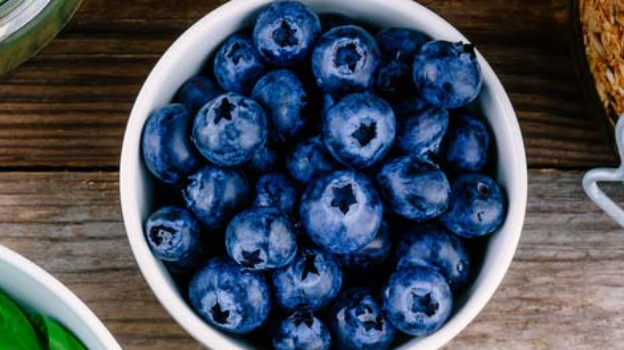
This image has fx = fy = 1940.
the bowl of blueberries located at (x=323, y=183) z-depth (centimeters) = 42.1
